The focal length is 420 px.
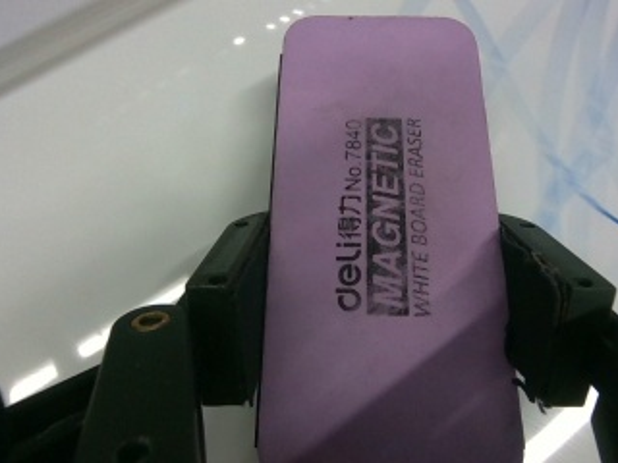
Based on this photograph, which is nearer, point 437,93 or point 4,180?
point 437,93

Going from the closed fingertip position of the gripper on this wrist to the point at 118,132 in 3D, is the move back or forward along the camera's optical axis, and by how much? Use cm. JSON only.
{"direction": "forward", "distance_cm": 2.4}

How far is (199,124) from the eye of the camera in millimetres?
136

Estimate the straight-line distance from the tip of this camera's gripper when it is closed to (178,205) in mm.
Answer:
60

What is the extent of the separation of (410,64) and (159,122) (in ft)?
0.27

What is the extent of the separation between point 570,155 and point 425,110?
65 mm

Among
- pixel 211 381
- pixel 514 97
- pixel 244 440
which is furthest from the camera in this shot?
pixel 514 97

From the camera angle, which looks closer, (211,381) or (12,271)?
(211,381)

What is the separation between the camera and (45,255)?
0.410 feet

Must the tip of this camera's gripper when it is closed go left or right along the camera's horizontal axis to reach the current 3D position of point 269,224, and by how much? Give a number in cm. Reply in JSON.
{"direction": "left", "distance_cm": 2.6}

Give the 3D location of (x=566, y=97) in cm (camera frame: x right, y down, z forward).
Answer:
(8.5, -4.4, 13.1)

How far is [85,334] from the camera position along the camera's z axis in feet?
0.38

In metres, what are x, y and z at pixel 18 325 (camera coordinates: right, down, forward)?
(-0.079, 0.025, 0.119)

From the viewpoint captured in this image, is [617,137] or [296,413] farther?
[617,137]

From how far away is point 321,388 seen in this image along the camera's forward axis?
0.08 metres

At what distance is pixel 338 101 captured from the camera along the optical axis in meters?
0.09

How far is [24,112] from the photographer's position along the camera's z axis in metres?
0.14

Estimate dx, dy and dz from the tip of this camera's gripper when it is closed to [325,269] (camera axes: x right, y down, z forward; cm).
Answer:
(-1.5, 0.0, -3.0)

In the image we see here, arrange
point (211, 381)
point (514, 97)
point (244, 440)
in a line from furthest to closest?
point (514, 97) > point (244, 440) > point (211, 381)

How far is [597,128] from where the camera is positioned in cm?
12.7

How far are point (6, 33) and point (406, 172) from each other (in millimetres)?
159

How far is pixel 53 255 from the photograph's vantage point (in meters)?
0.12

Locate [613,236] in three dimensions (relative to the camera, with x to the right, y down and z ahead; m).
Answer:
(0.089, 0.001, 0.115)

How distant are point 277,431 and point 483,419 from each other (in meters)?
0.04

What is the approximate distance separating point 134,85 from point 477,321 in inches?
5.03

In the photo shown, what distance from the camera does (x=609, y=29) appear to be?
139mm

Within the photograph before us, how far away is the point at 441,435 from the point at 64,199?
0.12 m
